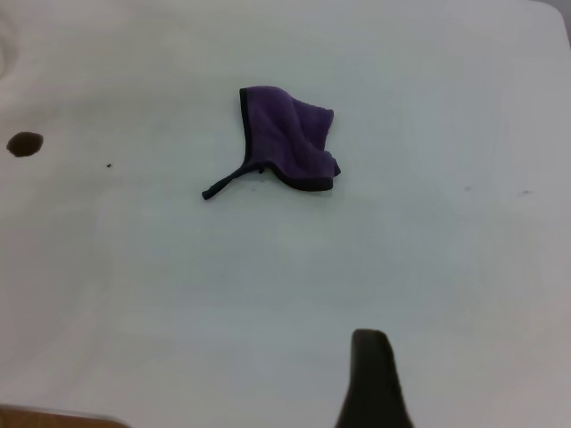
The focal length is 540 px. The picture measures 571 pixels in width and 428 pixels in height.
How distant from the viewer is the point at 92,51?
64.6cm

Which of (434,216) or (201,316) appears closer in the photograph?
(201,316)

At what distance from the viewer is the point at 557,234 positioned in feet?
1.754

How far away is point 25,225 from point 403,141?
39.5 cm

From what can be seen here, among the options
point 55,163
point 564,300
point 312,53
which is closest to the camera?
point 564,300

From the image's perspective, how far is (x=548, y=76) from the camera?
64.2 cm

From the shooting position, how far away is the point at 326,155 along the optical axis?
0.552 m

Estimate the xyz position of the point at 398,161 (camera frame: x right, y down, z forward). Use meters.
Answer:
(0.125, -0.060, 0.575)

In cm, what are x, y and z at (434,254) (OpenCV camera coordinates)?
(14.7, 3.4, 52.1)

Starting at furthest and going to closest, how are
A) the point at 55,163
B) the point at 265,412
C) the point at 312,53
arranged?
the point at 312,53
the point at 55,163
the point at 265,412

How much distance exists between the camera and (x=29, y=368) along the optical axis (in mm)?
460

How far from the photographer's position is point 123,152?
0.574 metres

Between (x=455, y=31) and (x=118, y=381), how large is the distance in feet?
1.819

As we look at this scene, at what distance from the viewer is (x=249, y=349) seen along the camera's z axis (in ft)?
1.544

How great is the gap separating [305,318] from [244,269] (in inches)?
2.91

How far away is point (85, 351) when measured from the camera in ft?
1.534

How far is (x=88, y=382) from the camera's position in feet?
1.492

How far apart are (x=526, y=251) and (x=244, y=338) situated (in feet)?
0.922

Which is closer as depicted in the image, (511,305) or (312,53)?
(511,305)

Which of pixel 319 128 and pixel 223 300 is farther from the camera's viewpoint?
pixel 319 128

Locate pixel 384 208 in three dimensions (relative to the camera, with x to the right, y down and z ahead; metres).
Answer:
(0.104, -0.010, 0.546)

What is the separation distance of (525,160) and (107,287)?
1.454 ft

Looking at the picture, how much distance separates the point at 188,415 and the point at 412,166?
1.081 feet
